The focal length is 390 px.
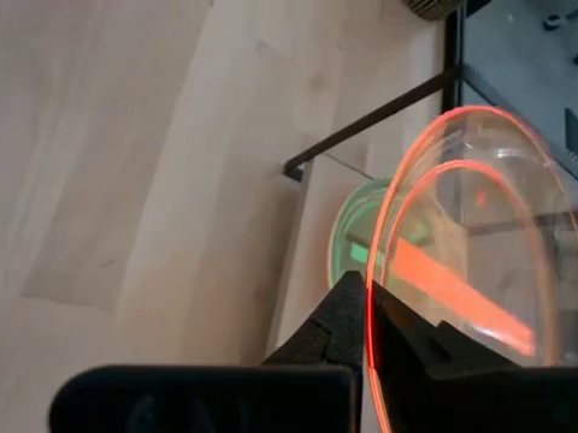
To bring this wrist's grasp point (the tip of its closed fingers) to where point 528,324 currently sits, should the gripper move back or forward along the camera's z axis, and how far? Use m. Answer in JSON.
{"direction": "forward", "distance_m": 0.056}

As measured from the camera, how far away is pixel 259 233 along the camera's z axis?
1.035 feet

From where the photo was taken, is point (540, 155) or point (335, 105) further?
point (335, 105)

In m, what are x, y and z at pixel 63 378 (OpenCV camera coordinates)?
(-0.128, 0.092, 0.230)

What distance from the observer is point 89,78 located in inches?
10.63

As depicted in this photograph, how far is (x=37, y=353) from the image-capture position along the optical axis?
0.23m

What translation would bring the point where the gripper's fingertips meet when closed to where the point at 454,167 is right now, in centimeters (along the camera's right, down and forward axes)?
(4.7, -3.9, 4.2)

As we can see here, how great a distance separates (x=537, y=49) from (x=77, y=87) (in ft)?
11.55

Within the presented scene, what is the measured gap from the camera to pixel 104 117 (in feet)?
0.89

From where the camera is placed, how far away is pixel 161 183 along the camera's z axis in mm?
282

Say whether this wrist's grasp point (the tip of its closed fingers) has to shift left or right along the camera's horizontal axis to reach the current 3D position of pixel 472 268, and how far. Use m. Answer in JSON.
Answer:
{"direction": "right", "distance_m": 0.058}

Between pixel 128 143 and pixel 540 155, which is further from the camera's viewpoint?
pixel 128 143

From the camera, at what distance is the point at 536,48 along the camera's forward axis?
2843mm

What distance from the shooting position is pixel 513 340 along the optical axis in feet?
0.52

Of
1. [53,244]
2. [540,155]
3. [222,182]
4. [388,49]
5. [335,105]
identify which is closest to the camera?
[540,155]

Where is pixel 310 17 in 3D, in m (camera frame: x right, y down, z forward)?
(0.022, -0.201, 0.392)

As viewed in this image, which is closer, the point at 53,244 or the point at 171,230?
the point at 53,244

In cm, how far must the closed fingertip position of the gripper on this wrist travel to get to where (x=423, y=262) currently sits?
4.5

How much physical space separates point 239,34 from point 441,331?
13.17 inches

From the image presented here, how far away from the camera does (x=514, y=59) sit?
2602mm

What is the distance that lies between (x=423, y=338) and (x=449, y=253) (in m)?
0.10

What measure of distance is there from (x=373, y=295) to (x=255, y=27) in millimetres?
328

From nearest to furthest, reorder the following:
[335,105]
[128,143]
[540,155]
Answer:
[540,155] < [128,143] < [335,105]

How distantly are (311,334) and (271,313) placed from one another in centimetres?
24.6

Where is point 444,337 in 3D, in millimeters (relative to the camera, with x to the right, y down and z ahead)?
(27, 21, 66)

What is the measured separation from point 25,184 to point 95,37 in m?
0.11

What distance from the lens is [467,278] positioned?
15.6cm
